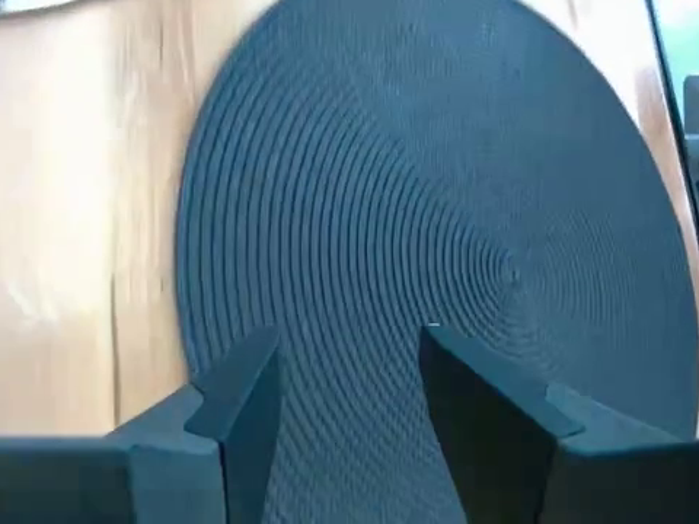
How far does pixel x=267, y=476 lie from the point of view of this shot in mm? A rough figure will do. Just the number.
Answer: 86
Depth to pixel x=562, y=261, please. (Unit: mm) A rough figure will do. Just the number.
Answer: 310
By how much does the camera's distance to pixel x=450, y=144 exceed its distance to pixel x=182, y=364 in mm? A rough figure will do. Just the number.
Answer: 95
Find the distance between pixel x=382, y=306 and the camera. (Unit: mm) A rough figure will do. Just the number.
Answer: 231
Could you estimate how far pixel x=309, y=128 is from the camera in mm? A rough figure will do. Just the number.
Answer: 226
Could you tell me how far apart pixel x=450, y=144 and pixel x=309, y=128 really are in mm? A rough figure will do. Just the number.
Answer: 90
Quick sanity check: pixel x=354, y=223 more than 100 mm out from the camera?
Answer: Yes.
